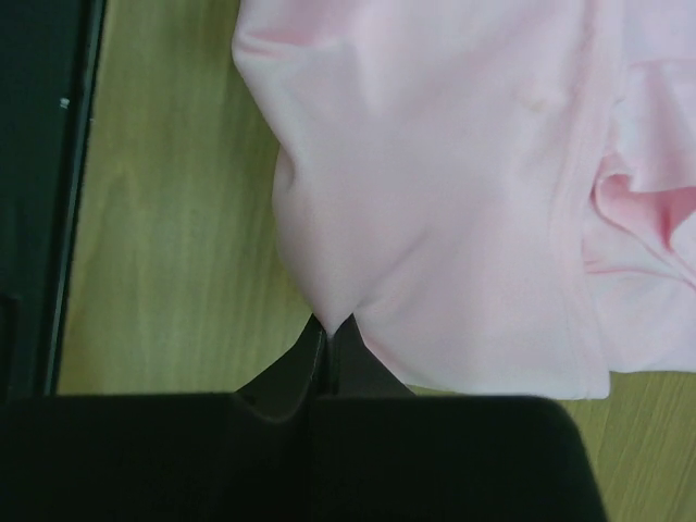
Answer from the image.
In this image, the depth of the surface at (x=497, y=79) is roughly 0.20 m.
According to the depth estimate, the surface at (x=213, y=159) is 0.20 m from the camera.
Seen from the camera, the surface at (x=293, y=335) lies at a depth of 0.23 m.
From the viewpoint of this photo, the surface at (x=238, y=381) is 0.23 m away.
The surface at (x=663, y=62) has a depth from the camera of 0.21 m.
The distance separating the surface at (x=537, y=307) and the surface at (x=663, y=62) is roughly 0.14 m.
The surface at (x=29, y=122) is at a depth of 0.19 m.
